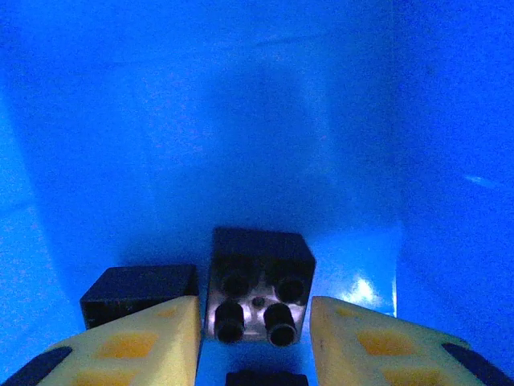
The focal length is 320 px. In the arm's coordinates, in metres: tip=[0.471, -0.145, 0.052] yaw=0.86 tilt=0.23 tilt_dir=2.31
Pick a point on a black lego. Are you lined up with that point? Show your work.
Black lego: at (259, 281)
Going straight down, the gripper lands at: (254, 304)
Error right in the picture ≈ 0.001 m
Error up in the picture ≈ 0.008 m
Picture right, in the arm's axes = (cos(yaw), sin(yaw)) = (cos(0.86), sin(0.86)) = (0.652, 0.758)
Picture up, in the arm's axes = (-sin(yaw), cos(yaw)) = (-0.758, 0.652)
Move = error right × picture right + error up × picture up = 0.001 × (0.652, 0.758) + 0.008 × (-0.758, 0.652) = (-0.005, 0.006) m
New position = tip + move = (0.471, -0.145) + (-0.005, 0.006) = (0.466, -0.139) m
Length of the move = √((-0.005)² + 0.006²) = 0.008 m
Lined up (within 0.02 m)? 0.008 < 0.02, so yes
